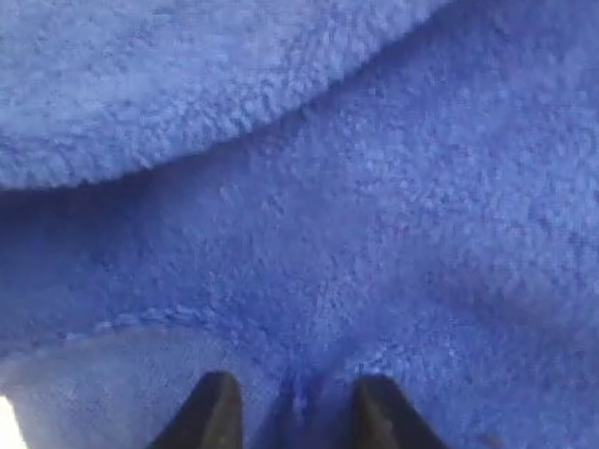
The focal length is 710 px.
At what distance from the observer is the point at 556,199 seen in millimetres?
107

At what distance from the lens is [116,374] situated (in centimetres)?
12.5

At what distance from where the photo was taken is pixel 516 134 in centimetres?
11.0

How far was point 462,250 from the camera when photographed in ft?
0.362

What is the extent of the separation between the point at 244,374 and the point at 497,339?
41mm

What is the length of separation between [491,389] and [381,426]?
23 millimetres

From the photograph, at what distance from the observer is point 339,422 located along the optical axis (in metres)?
0.117

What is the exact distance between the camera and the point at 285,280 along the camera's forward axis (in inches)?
4.69

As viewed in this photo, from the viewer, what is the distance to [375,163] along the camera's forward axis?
114 millimetres

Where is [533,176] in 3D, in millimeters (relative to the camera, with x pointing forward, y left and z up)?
(108, -35, 7)

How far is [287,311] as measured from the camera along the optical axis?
0.119m

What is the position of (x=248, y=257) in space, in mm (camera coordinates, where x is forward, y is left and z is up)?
(121, 9, -6)

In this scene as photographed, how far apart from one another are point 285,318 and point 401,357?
2.0 cm

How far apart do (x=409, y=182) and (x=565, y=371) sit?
0.121 feet

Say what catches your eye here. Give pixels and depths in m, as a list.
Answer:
- towel [413, 143]: 0.113 m
